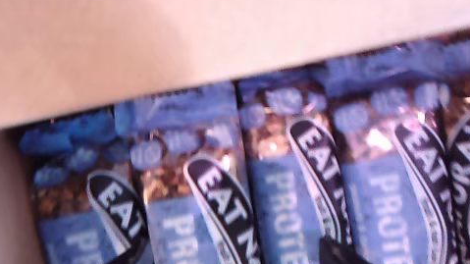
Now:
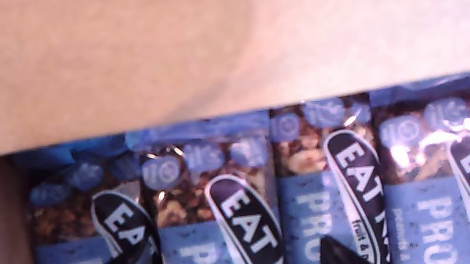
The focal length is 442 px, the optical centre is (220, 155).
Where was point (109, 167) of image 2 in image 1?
[102, 151]
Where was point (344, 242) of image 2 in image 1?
[309, 217]
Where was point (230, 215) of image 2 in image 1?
[205, 190]
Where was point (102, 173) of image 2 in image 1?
[96, 156]
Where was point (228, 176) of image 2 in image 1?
[203, 157]
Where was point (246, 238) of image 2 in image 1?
[220, 211]
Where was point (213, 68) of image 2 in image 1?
[173, 46]
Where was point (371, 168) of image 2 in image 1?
[328, 150]
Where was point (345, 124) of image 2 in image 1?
[305, 112]
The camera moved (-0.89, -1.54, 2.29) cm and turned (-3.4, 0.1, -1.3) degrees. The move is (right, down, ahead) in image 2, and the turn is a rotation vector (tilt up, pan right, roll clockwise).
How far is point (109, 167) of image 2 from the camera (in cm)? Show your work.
Match in image 1: (102, 151)
Lens distortion: small
With the camera's turn undone = (102, 151) rotated by (3.4, -0.1, 1.3) degrees = (101, 122)
Shift in y = 122 - 167 = -45 px
Pixels from centre = 122 - 155 = -33 px
Depth = (focal length * move down - pixels from centre * move ahead) / shift = (442 * (-1.54) - (-33) * 2.29) / (-45) = (-680.68 - (-75.57)) / (-45) = -605.11 / (-45) = 13.4 cm
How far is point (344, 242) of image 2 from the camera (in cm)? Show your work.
Match in image 1: (309, 217)
Lens distortion: small
With the camera's turn undone = (309, 217) rotated by (3.4, -0.1, 1.3) degrees = (306, 192)
Shift in y = 192 - 242 = -50 px
Pixels from centre = 192 - 155 = 37 px
Depth = (focal length * move down - pixels from centre * move ahead) / shift = (442 * (-1.54) - 37 * 2.29) / (-50) = (-680.68 - 84.73) / (-50) = -765.41 / (-50) = 15.3 cm
